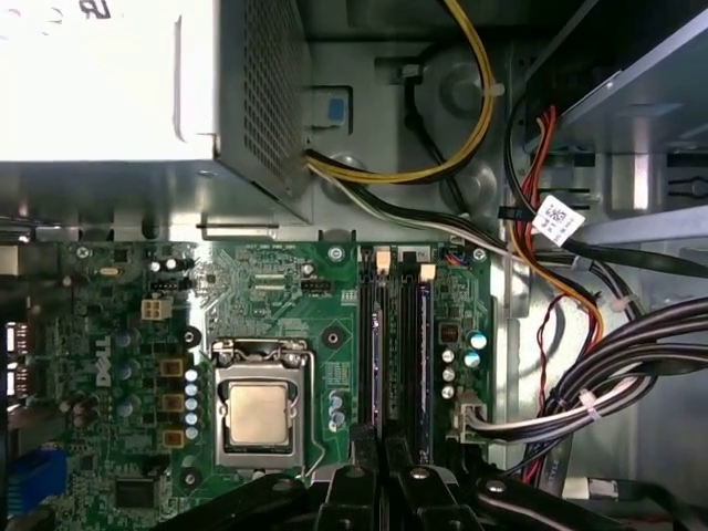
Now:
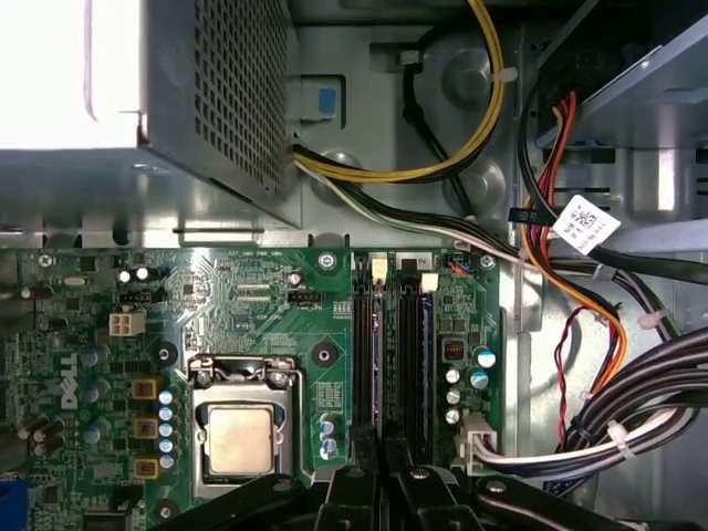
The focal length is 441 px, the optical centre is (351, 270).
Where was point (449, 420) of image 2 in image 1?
[445, 396]
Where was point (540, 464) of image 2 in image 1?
[523, 428]
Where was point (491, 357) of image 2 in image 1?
[483, 340]
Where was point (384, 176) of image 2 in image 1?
[388, 178]
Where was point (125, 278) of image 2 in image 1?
[155, 268]
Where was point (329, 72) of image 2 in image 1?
[337, 83]
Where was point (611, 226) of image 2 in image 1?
[577, 221]
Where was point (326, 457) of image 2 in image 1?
[335, 429]
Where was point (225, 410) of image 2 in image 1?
[244, 387]
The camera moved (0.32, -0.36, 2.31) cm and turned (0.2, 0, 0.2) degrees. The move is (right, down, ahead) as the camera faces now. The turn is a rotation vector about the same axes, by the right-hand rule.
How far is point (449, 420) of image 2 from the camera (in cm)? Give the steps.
Same point in image 1: (445, 396)
Lens distortion: small
Corrected for the turn = (445, 396) rotated by (-0.2, 0, -0.2) degrees = (446, 397)
Shift in y = 397 − 420 = -23 px
Pixels from centre = 397 − 270 = 127 px
Depth = (focal length × move down − pixels from centre × move ahead) ÷ shift = (441 × (-0.36) − 127 × 2.31) ÷ (-23) = (-158.76 − 293.37) ÷ (-23) = -452.13 ÷ (-23) = 19.7 cm
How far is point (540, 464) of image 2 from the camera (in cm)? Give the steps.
Same point in image 1: (523, 428)
Lens distortion: small
Corrected for the turn = (523, 428) rotated by (-0.2, 0, -0.2) degrees = (524, 429)
Shift in y = 429 − 464 = -35 px
Pixels from centre = 429 − 270 = 159 px
Depth = (focal length × move down − pixels from centre × move ahead) ÷ shift = (441 × (-0.36) − 159 × 2.31) ÷ (-35) = (-158.76 − 367.29) ÷ (-35) = -526.05 ÷ (-35) = 15.0 cm
